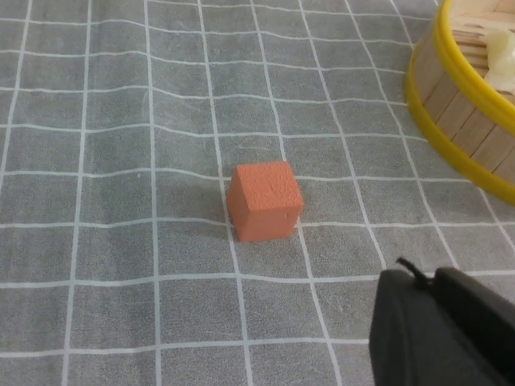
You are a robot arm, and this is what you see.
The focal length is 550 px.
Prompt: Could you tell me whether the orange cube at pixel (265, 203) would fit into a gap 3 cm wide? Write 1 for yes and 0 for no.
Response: 0

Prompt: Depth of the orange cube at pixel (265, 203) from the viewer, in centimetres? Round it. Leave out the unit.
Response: 33

